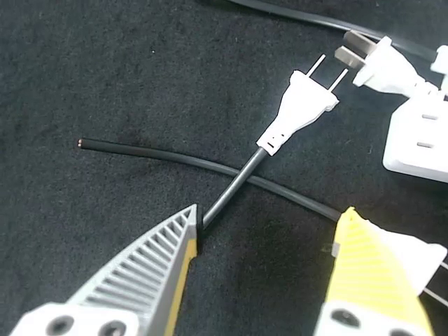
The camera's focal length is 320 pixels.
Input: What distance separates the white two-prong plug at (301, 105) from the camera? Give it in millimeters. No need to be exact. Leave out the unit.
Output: 142
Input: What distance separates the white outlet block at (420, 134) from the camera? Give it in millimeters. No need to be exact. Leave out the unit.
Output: 125
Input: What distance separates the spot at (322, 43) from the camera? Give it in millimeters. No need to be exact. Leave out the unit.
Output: 156
